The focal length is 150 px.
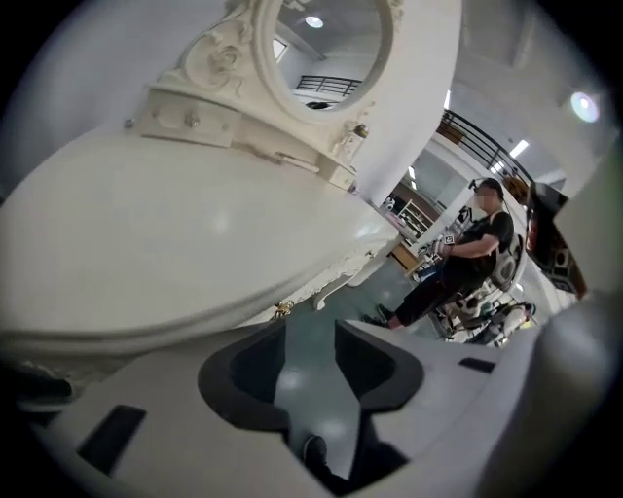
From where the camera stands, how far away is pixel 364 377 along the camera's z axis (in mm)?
66

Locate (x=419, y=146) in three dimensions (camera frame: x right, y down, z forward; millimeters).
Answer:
(1139, -1098, 1166)

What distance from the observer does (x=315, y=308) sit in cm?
104.6

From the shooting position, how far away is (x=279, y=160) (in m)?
0.400

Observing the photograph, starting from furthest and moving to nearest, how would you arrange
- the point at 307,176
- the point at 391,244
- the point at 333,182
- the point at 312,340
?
the point at 391,244 > the point at 312,340 > the point at 333,182 > the point at 307,176

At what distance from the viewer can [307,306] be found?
3.451 feet

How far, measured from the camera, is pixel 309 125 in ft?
1.345

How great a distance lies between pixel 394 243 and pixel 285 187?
3.780ft

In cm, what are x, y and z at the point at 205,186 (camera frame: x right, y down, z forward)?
(-12.3, -7.3, 14.1)

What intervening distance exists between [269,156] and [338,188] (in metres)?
0.311

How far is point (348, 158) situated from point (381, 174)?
68.4 cm

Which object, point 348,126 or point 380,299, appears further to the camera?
point 380,299

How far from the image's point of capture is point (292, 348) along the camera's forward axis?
77.9 cm

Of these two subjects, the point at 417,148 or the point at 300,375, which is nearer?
the point at 300,375

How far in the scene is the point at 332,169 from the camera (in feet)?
1.707

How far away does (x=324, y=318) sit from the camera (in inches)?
41.40

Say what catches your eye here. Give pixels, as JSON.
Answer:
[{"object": "small gold drawer knob", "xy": [283, 309]}]

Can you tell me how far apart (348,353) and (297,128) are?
0.557 meters
